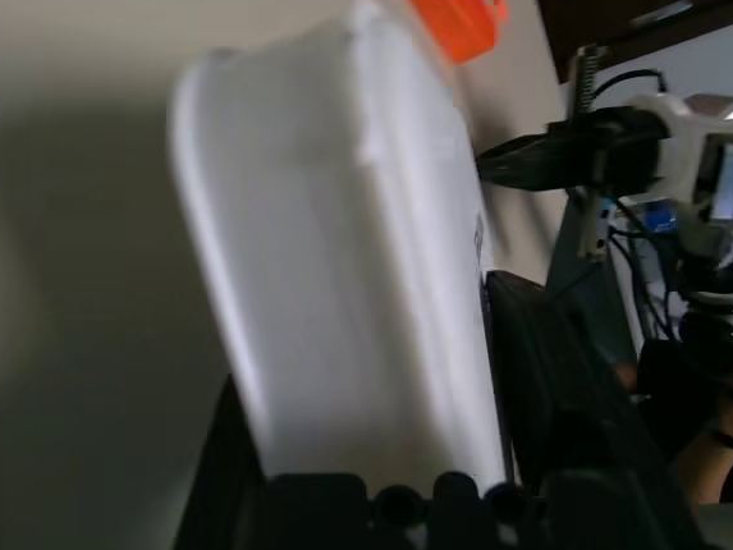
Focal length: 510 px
**Question:** Let me know the depth of the surface at [246, 215]. Report lengths in millimeters.
**Answer:** 72 millimetres

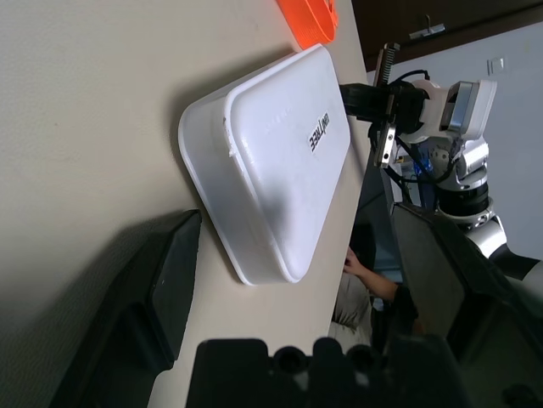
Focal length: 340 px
**Question:** Let me know the depth of the surface at [288, 191]. Report lengths in millimeters.
**Answer:** 150 millimetres

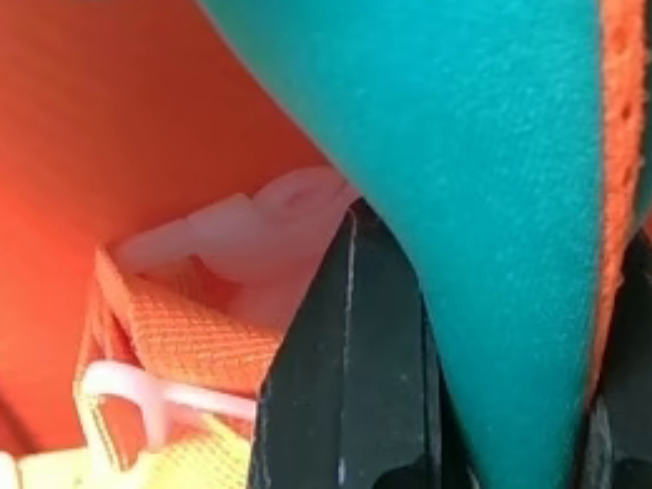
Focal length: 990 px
**Question:** Let me know the depth of the surface at [608, 389]. Report lengths in millimeters.
**Answer:** 83 millimetres

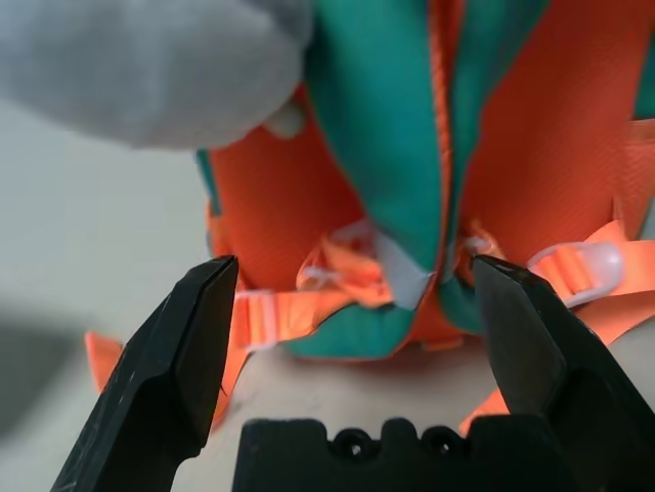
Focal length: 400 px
**Question:** Let me know the depth of the surface at [441, 177]. Report lengths in millimeters.
**Answer:** 129 millimetres

